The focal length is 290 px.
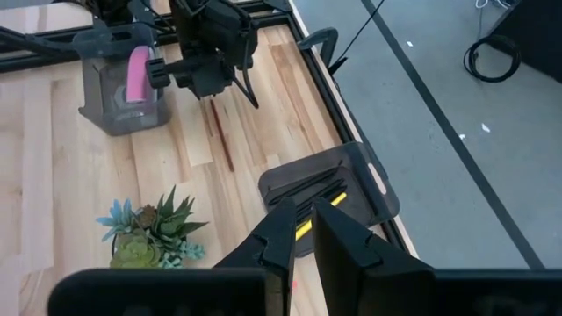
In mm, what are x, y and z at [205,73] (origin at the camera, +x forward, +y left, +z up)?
(454, 115, 138)

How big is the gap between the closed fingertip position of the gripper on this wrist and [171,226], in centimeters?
31.7

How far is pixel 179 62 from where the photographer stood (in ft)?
1.492

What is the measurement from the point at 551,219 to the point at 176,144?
6.166 ft

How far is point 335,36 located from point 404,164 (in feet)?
3.473

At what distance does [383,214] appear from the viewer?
467 mm

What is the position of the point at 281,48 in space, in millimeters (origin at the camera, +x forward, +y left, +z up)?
(659, -8, 257)

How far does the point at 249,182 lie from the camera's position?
52.1 centimetres

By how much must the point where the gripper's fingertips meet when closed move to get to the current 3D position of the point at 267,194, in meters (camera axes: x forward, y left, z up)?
(0.385, 0.029, -0.041)

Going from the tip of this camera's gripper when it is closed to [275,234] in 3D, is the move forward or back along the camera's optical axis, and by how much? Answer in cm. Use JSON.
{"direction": "back", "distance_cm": 3.5}

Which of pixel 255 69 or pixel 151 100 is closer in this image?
pixel 151 100

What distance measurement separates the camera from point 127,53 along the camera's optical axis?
1.932ft

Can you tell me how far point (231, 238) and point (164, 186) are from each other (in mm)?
150

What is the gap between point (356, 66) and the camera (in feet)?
5.806

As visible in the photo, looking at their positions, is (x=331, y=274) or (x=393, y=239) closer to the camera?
(x=331, y=274)

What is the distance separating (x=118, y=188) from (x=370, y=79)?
1591mm

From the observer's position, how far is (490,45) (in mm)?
1904

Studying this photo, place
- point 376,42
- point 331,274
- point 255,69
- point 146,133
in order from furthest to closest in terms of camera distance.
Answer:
point 376,42, point 255,69, point 146,133, point 331,274

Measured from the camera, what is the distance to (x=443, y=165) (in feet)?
5.034

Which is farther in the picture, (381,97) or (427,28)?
(427,28)

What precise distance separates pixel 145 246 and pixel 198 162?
0.185 meters

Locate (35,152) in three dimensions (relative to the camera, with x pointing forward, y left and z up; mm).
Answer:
(508, 435, 14)

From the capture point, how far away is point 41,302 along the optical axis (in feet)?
1.361

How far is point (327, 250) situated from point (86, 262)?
1.615 feet

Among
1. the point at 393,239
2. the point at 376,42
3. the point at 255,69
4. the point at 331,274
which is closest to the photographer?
the point at 331,274

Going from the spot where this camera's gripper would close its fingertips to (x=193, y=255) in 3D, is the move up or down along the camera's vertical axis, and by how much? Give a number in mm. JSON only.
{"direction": "down", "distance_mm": 121}

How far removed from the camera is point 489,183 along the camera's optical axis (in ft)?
4.965
